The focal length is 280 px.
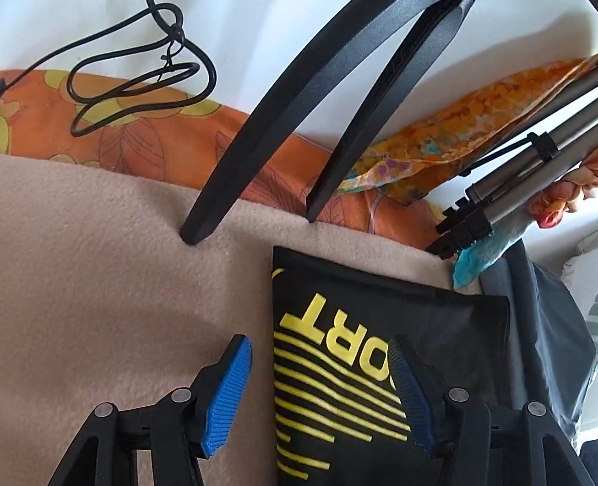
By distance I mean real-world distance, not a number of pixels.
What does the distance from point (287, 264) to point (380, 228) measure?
106mm

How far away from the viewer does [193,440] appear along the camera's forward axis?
53 mm

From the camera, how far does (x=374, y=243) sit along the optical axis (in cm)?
19.5

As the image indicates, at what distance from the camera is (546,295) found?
27.1cm

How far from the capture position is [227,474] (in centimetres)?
8.2

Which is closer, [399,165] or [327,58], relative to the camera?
[327,58]

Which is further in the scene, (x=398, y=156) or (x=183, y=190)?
(x=398, y=156)

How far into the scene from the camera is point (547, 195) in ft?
0.536

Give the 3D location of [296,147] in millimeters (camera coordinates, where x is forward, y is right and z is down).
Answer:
(208, -3, -73)

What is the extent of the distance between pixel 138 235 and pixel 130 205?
17mm

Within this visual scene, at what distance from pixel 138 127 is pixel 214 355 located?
0.134m

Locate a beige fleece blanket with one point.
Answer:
(74, 283)

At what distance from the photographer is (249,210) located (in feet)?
0.491

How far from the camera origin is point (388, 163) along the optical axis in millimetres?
218

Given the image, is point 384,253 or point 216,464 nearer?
point 216,464

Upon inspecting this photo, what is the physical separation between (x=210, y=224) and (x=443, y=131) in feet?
0.656

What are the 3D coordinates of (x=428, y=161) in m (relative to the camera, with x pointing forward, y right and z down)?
(0.206, 0.103, -0.068)

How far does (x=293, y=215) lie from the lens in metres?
0.166
